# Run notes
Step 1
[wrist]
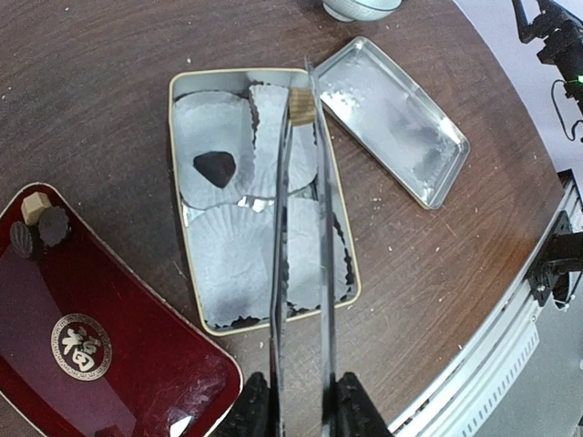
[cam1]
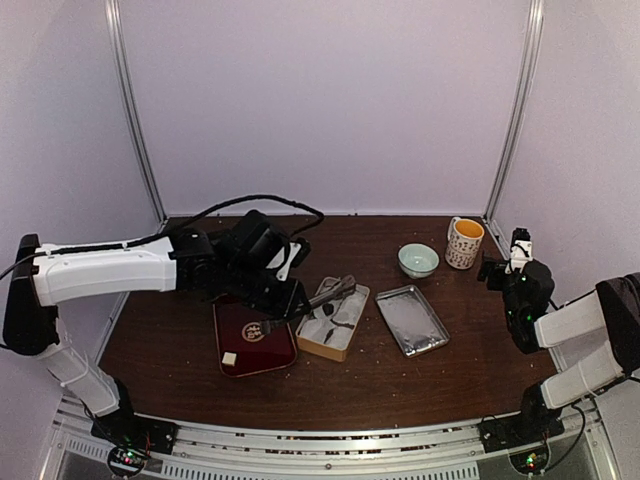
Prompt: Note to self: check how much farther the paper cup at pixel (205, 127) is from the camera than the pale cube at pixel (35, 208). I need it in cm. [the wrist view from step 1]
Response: Around 6.9cm deeper.

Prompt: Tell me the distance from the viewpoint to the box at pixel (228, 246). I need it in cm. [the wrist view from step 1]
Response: 23.5cm.

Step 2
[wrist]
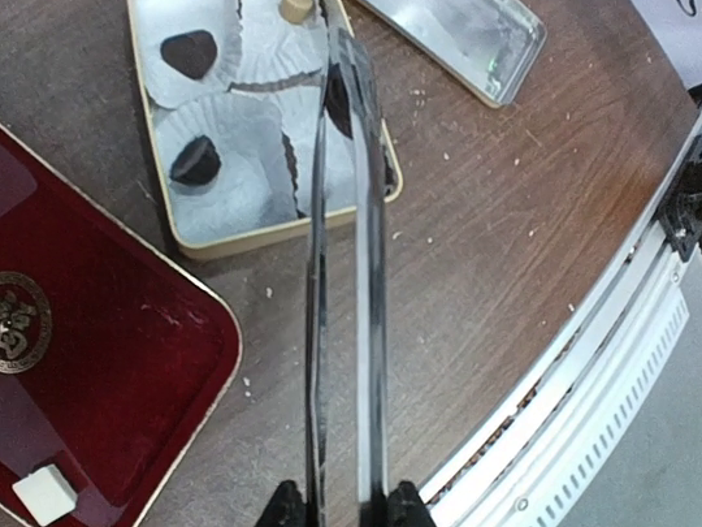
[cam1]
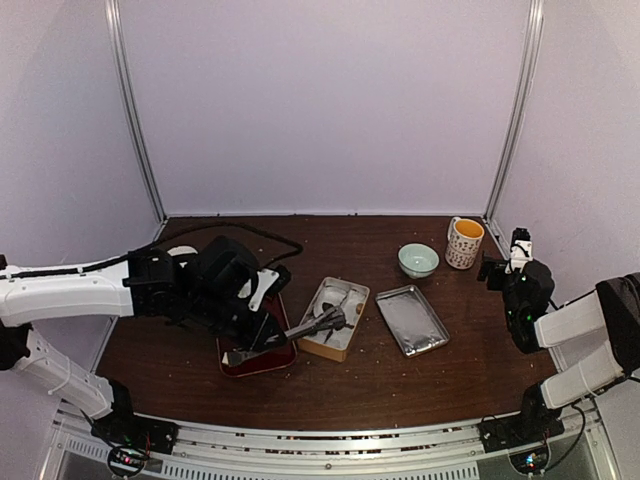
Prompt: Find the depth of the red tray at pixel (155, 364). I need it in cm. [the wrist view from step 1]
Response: It's about 20.6cm away.

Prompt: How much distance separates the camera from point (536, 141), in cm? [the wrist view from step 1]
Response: Estimated at 42.7cm.

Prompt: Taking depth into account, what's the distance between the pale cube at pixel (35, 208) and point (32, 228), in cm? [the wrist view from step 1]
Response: Estimated: 1.9cm.

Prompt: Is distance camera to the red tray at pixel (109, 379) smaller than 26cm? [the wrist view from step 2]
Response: yes

